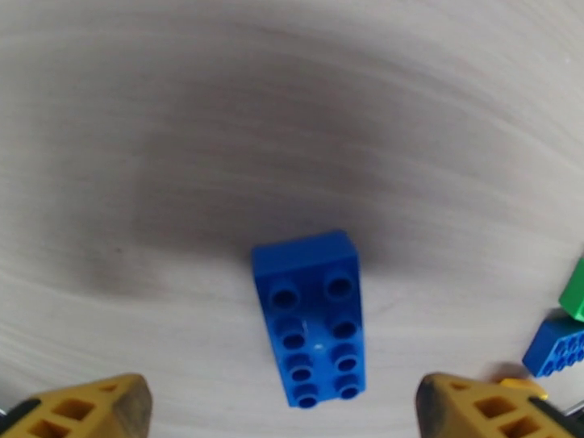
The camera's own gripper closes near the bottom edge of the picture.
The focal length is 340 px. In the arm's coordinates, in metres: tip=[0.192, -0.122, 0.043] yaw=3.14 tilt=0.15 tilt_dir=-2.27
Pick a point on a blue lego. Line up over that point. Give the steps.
Blue lego: at (309, 318)
Where the gripper would land: (276, 359)
Offset right in the picture ≈ 0.010 m
Offset up in the picture ≈ 0.016 m
Picture right, in the arm's axes = (cos(yaw), sin(yaw)) = (cos(3.14), sin(3.14)) = (-1.000, 0.002)
Picture up, in the arm's axes = (-sin(yaw), cos(yaw)) = (-0.002, -1.000)
Move = offset right * picture right + offset up * picture up = 0.010 * (-1.000, 0.002) + 0.016 * (-0.002, -1.000) = (-0.010, -0.016) m
Target = tip + move = (0.192, -0.122) + (-0.010, -0.016) = (0.182, -0.138) m
Distance to move = sqrt((-0.010)^2 + (-0.016)^2) = 0.019 m
Already lined up (within 0.02 m)? 0.019 < 0.02, so yes
